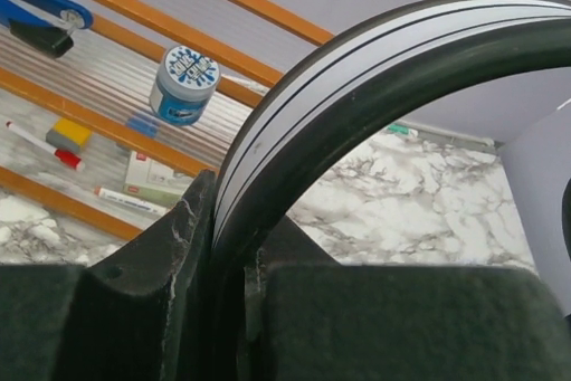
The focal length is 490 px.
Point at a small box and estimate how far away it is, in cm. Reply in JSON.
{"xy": [155, 183], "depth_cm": 60.8}
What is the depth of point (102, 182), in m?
0.630
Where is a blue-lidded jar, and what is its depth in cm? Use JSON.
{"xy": [188, 72], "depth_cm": 50.5}
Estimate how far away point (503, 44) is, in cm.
7.8
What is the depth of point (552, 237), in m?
0.868
